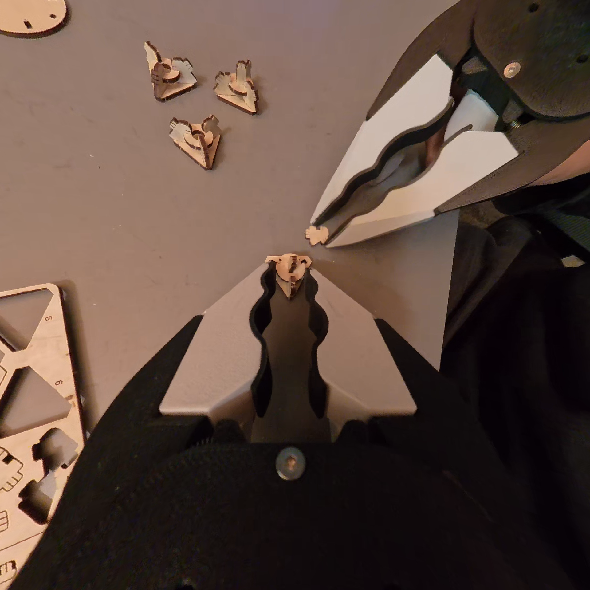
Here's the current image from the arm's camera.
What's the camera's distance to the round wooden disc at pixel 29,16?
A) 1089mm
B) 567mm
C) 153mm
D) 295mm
C) 153mm
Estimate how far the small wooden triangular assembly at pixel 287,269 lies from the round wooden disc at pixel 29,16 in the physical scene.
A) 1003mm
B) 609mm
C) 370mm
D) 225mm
D) 225mm
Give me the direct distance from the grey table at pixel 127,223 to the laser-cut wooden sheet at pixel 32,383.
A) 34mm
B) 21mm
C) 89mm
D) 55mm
C) 89mm
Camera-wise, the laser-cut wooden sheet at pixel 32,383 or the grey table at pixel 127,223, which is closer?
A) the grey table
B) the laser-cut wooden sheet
B) the laser-cut wooden sheet
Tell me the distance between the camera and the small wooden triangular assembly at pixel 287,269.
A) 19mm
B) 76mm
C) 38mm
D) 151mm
D) 151mm
